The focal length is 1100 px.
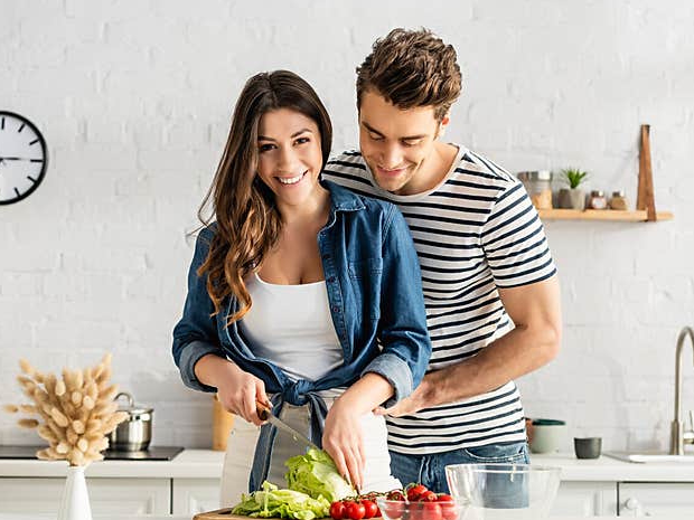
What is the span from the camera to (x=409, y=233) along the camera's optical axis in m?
2.19

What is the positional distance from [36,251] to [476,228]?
83.0 inches

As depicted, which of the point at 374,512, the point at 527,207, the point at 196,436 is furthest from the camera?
the point at 196,436

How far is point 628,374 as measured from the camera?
396 cm

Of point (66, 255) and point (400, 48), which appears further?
point (66, 255)

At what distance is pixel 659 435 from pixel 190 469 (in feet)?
5.62

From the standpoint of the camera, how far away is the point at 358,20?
400cm

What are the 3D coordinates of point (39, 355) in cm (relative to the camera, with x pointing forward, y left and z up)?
(386, 108, -33)

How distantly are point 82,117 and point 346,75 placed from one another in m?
0.95

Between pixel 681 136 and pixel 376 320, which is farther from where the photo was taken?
pixel 681 136

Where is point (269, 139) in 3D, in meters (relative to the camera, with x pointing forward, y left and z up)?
(2.05, 0.14, 0.22)

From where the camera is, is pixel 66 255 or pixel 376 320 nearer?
pixel 376 320

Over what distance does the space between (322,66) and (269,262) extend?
6.56ft

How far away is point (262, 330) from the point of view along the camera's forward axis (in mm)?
2073

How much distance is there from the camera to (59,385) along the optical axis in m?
1.67

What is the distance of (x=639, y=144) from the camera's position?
4.01 m

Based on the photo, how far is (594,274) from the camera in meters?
3.99

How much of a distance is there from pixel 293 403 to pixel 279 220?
0.36 meters

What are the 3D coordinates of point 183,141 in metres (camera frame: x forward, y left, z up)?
(3.94, 0.58, 0.42)

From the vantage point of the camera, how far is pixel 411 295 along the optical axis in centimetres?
205

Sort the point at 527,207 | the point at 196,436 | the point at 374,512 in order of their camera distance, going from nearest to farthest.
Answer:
the point at 374,512 < the point at 527,207 < the point at 196,436

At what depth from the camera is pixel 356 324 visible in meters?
2.03

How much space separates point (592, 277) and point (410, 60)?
2106 millimetres
